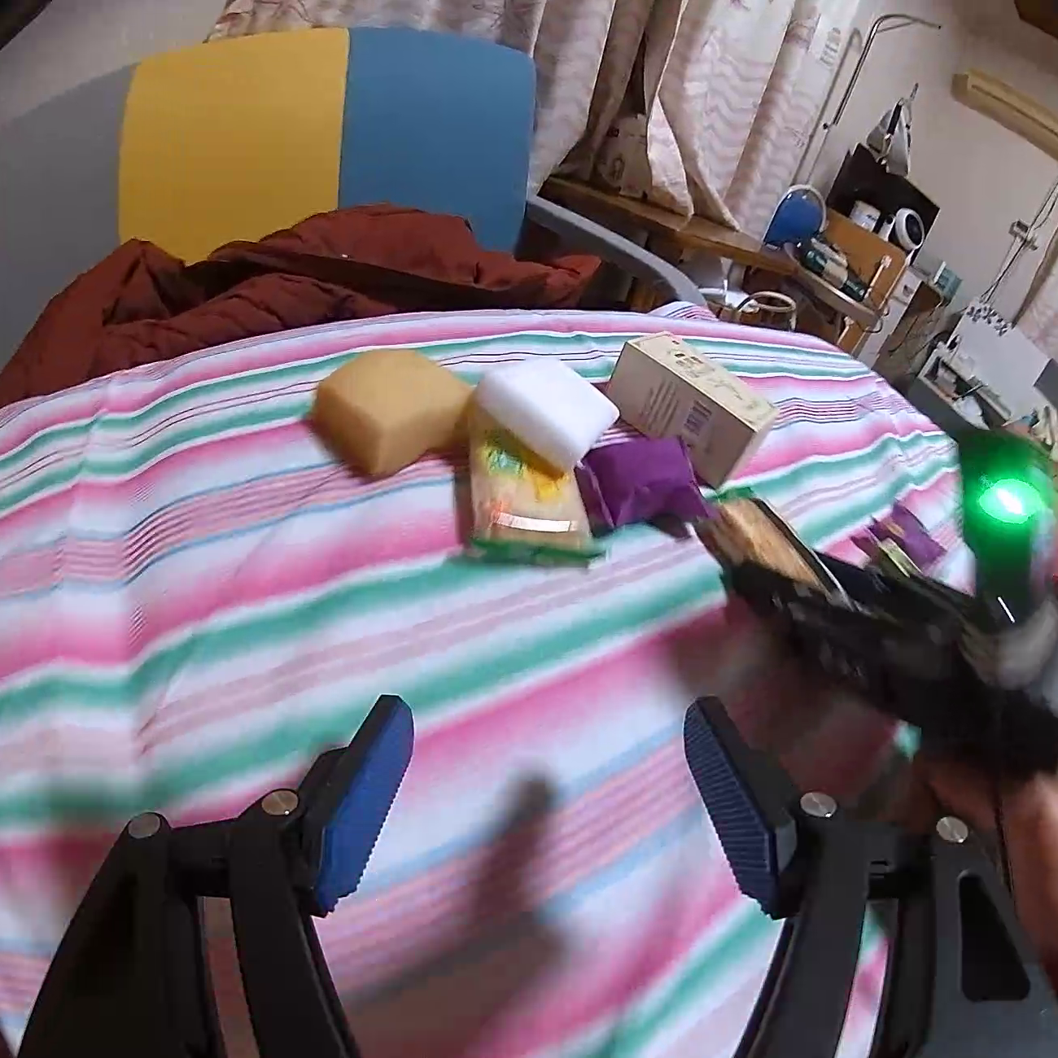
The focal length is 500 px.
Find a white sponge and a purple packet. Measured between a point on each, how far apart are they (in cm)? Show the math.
White sponge: pixel (547, 412), depth ≈ 21.2 cm
Purple packet: pixel (640, 481), depth ≈ 23.0 cm
Difference across the image ≈ 5.2 cm
Depth difference = 23.0 − 21.2 = 1.8 cm
Total distance = √(difference across the image² + depth difference²) = √(5.2² + 1.8²) = 5.5 cm
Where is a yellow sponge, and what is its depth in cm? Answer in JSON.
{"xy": [388, 420], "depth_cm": 20.3}
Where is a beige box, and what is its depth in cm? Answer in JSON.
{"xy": [689, 404], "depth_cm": 27.2}
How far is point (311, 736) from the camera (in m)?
0.143
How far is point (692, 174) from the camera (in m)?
0.936
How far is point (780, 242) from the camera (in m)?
1.442
